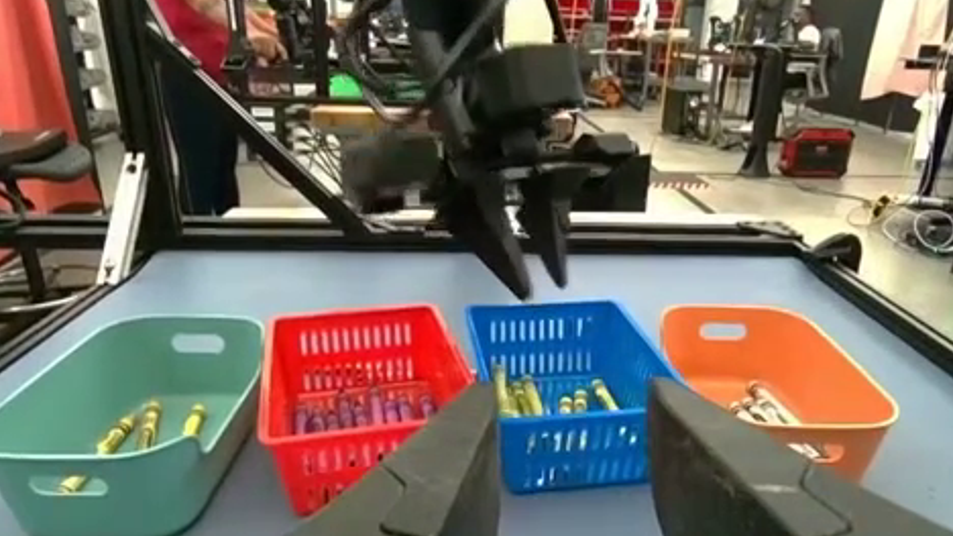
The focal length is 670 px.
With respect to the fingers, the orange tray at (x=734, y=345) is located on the right.
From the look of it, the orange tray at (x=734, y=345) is 47.5 centimetres from the camera.
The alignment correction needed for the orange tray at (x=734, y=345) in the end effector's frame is 15.0 centimetres to the right and 13.3 centimetres down.
